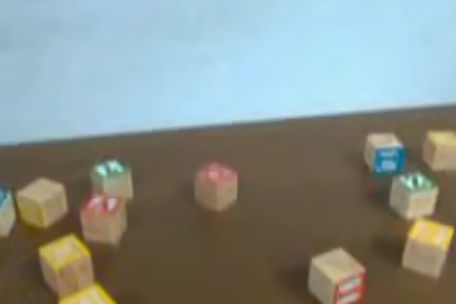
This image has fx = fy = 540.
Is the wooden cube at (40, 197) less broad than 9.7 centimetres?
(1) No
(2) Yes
2
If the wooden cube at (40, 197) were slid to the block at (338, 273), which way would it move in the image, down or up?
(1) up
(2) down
2
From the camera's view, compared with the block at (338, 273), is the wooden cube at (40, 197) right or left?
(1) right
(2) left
2
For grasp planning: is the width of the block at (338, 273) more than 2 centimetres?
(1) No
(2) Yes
2
